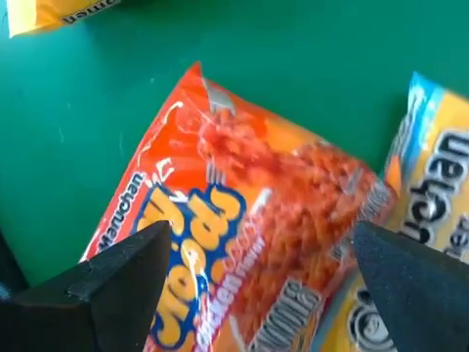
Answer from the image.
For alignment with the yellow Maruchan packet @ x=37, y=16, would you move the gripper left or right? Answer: left
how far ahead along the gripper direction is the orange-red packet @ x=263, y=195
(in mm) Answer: 19 millimetres
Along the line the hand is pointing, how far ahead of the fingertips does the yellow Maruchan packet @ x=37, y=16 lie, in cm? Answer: 7.6 centimetres
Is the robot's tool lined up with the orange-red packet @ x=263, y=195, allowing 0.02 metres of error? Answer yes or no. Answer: yes
